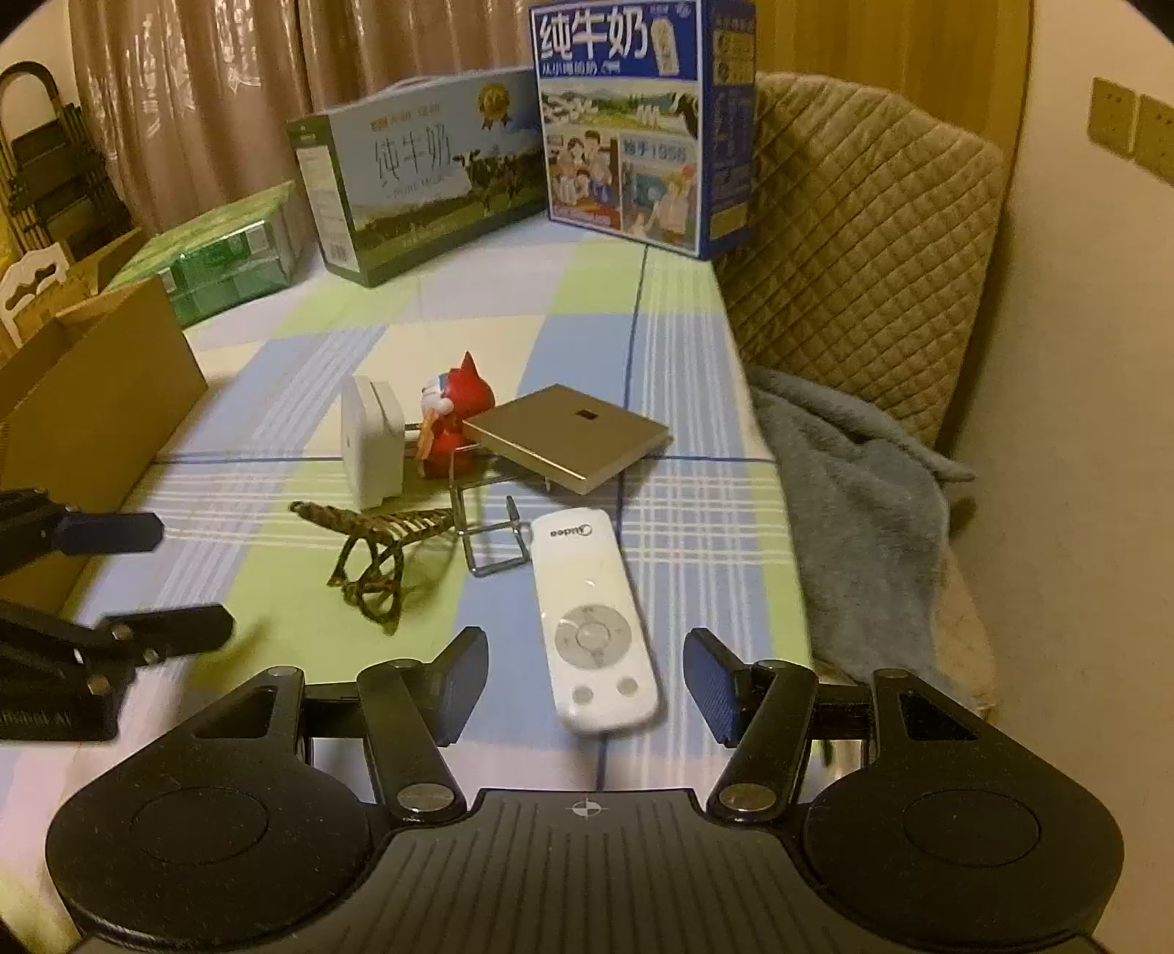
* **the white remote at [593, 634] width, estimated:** 42mm
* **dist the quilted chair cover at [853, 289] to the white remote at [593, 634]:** 599mm
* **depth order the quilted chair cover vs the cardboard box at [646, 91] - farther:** the quilted chair cover
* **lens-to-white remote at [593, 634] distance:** 230mm
